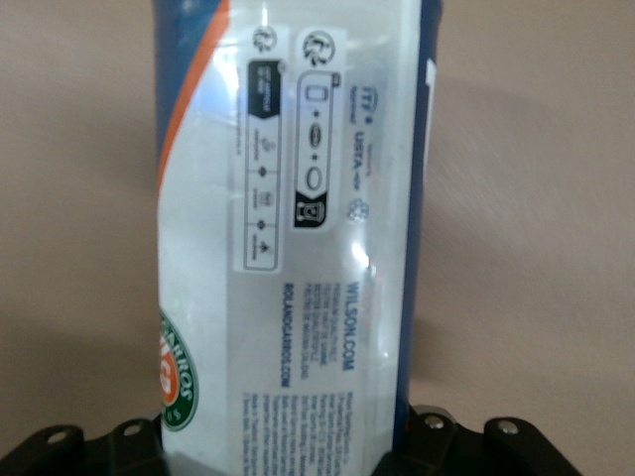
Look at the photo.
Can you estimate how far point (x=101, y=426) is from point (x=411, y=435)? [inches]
6.7 inches

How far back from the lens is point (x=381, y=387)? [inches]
3.5 inches

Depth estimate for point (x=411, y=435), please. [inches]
4.0 inches

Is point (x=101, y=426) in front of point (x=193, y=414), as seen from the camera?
nope

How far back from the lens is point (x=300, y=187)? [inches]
3.0 inches

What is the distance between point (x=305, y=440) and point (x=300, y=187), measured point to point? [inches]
2.2 inches

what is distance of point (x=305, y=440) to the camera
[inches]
3.3 inches

